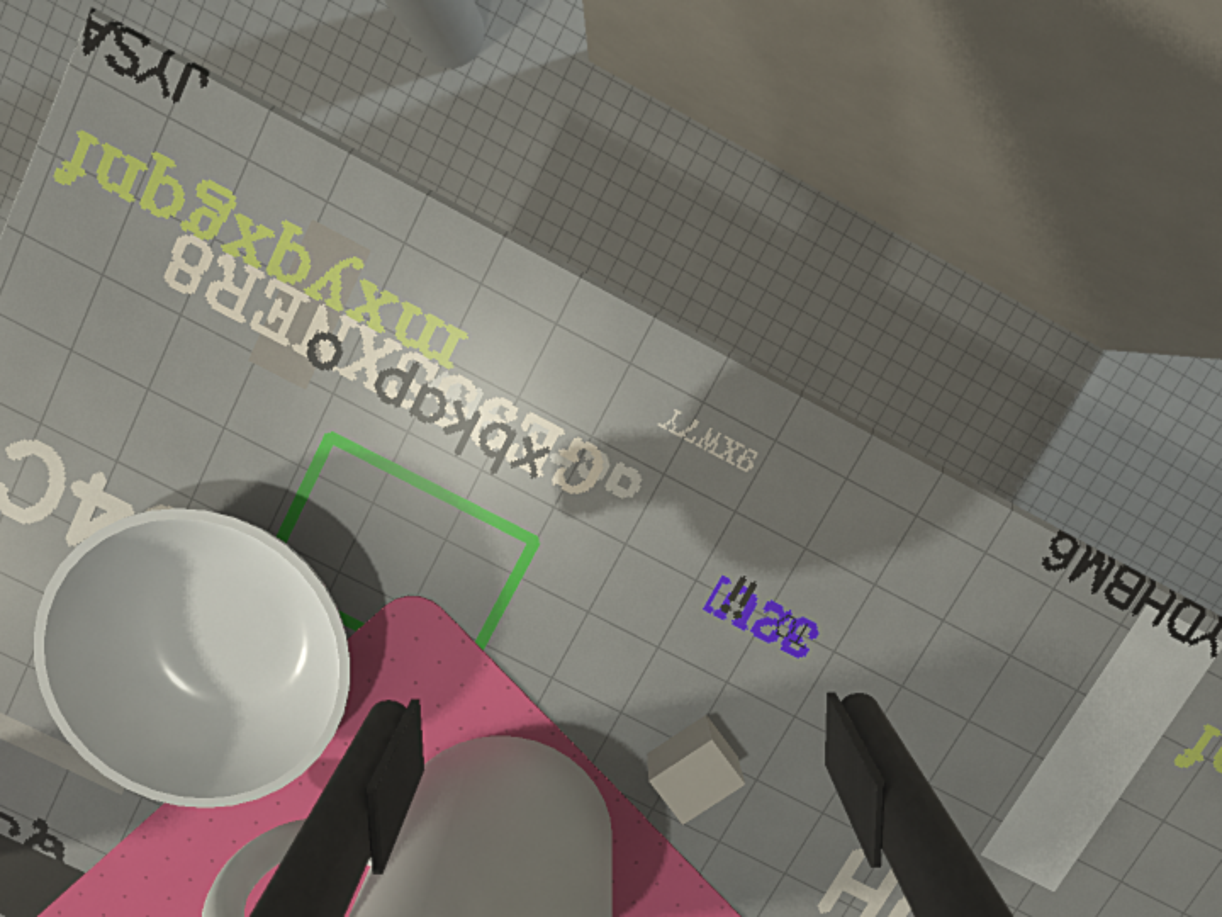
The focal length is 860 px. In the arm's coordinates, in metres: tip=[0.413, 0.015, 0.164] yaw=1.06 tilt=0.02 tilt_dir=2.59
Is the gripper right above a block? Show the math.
Block: at (695, 770)
Where the gripper would land: (619, 531)
Error right in the image ≈ 0.022 m
Error up in the image ≈ -0.072 m
Image right, in the arm's axes = (cos(yaw), sin(yaw)) = (cos(1.06), sin(1.06)) = (0.489, 0.872)
Image up, in the arm's axes = (-sin(yaw), cos(yaw)) = (-0.872, 0.489)
Move = error right × image right + error up × image up = 0.022 × (0.489, 0.872) + (-0.072) × (-0.872, 0.489) = (0.074, -0.016) m
Goal = tip + move = (0.413, 0.015) + (0.074, -0.016) = (0.487, -0.001) m
Distance to move = √(0.074² + (-0.016)²) = 0.076 m
Lined up (within 0.02 m)? 0.076 ≥ 0.02, so no
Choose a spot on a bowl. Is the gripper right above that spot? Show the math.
Bowl: at (192, 658)
Where the gripper would land: (619, 531)
Error right in the image ≈ -0.136 m
Error up in the image ≈ -0.038 m
Image right, in the arm's axes = (cos(yaw), sin(yaw)) = (cos(1.06), sin(1.06)) = (0.489, 0.872)
Image up, in the arm's axes = (-sin(yaw), cos(yaw)) = (-0.872, 0.489)
Move = error right × image right + error up × image up = -0.136 × (0.489, 0.872) + (-0.038) × (-0.872, 0.489) = (-0.033, -0.137) m
Goal = tip + move = (0.413, 0.015) + (-0.033, -0.137) = (0.380, -0.122) m
Distance to move = √((-0.033)² + (-0.137)²) = 0.141 m
Lined up (within 0.02 m)? 0.141 ≥ 0.02, so no
